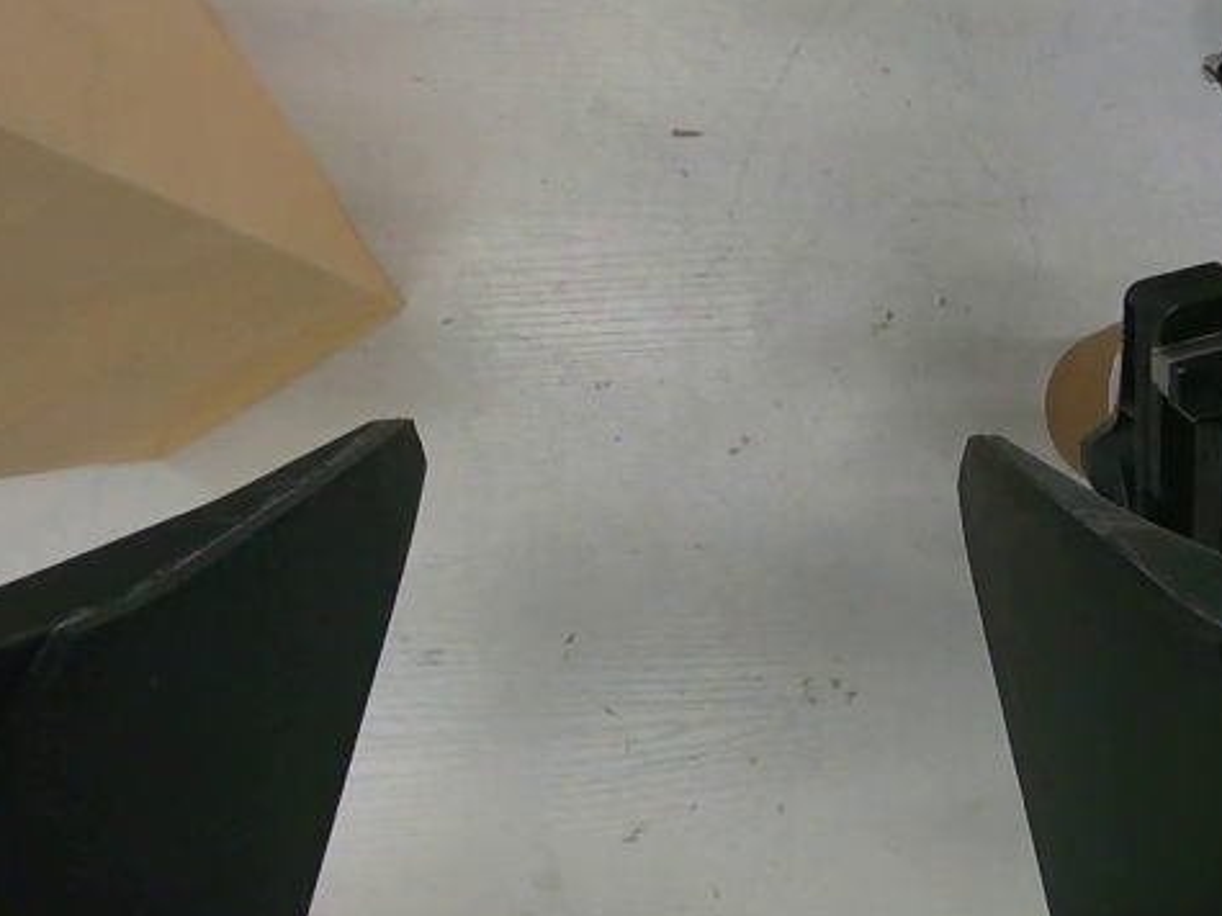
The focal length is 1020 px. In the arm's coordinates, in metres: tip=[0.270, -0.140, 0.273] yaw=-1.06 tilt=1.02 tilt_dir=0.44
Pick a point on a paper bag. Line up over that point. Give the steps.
Paper bag: at (135, 256)
Going straight down, the gripper lands at: (635, 460)
Offset right in the picture: about -0.114 m
Offset up in the picture: about 0.041 m
Picture right, in the arm's axes = (cos(yaw), sin(yaw)) = (cos(-1.06), sin(-1.06)) = (0.489, -0.872)
Picture up, in the arm's axes = (-sin(yaw), cos(yaw)) = (0.872, 0.489)
Move = offset right * picture right + offset up * picture up = -0.114 * (0.489, -0.872) + 0.041 * (0.872, 0.489) = (-0.020, 0.119) m
Goal = tip + move = (0.270, -0.140) + (-0.020, 0.119) = (0.250, -0.021) m
Length of the move = sqrt((-0.020)^2 + 0.119^2) = 0.121 m
Already lined up (within 0.02 m)? 0.121 >= 0.02, so no
